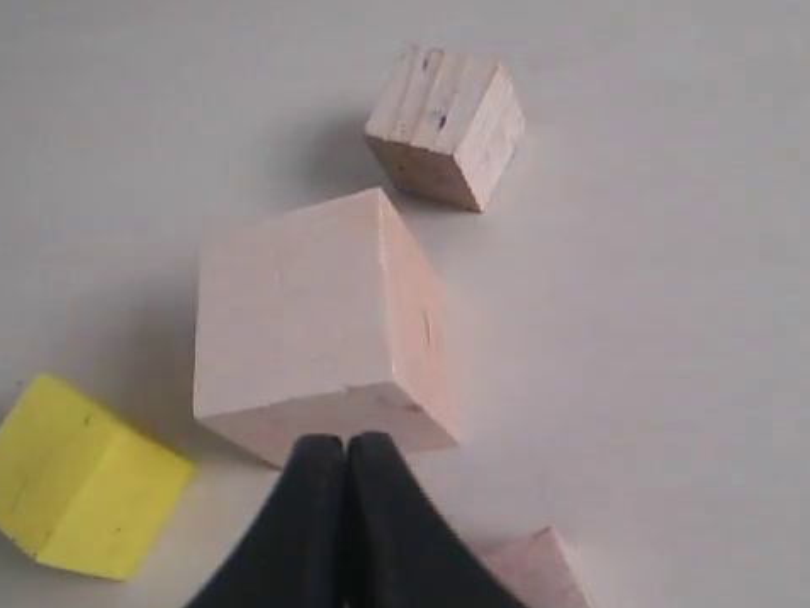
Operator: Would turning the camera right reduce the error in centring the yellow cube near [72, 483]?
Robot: no
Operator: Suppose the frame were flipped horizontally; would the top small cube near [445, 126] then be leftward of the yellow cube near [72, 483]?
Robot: yes
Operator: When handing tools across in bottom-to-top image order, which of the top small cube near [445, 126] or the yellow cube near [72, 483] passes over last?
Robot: the top small cube
